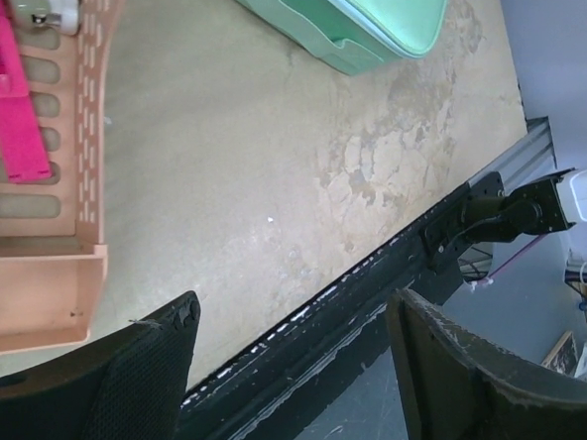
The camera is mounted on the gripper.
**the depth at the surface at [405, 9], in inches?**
15.0 in

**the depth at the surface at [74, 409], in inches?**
3.0 in

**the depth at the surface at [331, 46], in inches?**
15.7 in

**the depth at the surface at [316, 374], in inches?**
17.6 in

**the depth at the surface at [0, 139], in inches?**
11.4 in

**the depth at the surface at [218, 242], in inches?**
15.4 in

